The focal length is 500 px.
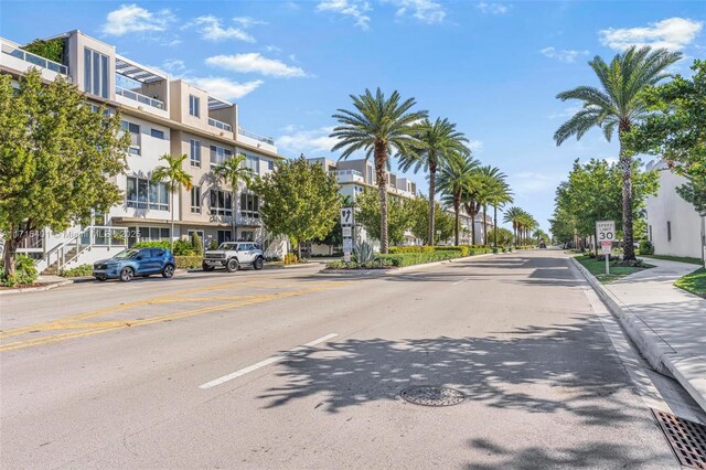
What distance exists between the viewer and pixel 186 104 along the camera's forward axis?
40.4m

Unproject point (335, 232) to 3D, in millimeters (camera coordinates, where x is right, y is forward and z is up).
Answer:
(-2203, 63906, 355)

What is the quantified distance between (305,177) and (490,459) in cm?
3985

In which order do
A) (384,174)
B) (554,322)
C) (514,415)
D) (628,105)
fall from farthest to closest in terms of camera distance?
(384,174)
(628,105)
(554,322)
(514,415)

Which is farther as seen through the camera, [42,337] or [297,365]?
[42,337]

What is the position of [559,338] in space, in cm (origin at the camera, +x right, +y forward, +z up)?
(360, 863, -180)

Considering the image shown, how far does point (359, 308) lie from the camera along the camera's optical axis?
1232 cm

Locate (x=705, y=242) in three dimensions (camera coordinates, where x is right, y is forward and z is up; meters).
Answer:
(18.26, 25.70, -0.37)

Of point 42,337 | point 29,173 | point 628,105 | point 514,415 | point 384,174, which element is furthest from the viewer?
point 384,174

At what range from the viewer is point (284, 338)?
8430mm

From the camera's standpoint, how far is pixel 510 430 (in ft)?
14.3

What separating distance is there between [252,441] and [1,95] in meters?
22.4

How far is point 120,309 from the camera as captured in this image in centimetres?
1233

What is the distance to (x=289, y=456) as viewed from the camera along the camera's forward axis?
3.83 m

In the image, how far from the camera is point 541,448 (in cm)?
401

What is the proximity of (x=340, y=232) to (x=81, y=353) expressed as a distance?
5702 centimetres

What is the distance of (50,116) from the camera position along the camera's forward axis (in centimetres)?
2166

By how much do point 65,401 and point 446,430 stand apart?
3901 millimetres

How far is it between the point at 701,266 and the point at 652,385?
2399 cm

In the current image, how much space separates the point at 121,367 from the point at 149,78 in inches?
1517

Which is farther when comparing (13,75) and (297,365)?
(13,75)

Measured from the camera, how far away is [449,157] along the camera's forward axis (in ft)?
144

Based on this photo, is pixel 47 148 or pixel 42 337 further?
pixel 47 148
